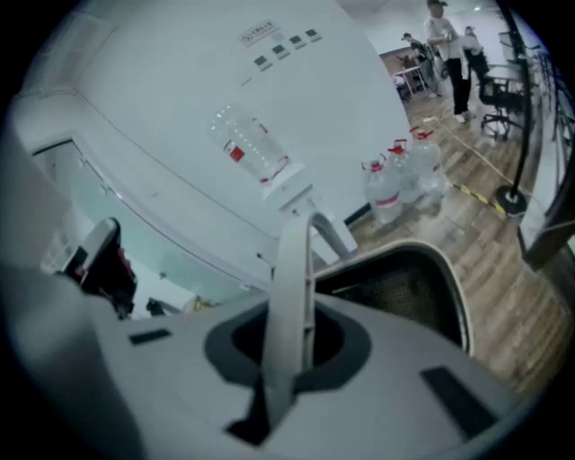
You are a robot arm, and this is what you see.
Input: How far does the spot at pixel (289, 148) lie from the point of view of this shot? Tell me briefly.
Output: Maybe 812 mm.
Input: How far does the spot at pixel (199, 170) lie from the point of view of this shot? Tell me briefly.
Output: Maybe 794 mm.
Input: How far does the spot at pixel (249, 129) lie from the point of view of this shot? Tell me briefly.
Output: Maybe 569 mm.
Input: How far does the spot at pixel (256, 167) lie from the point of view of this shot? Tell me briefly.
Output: Maybe 675 mm.
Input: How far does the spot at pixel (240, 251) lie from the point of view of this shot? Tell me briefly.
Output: Maybe 1218 mm.
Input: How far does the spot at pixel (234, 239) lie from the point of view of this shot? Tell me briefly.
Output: Maybe 1158 mm.
